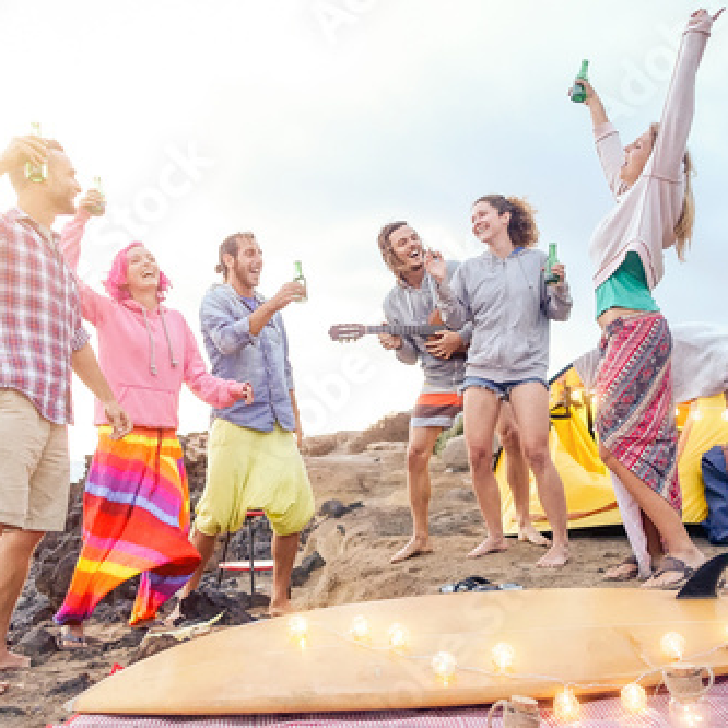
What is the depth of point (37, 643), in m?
3.562
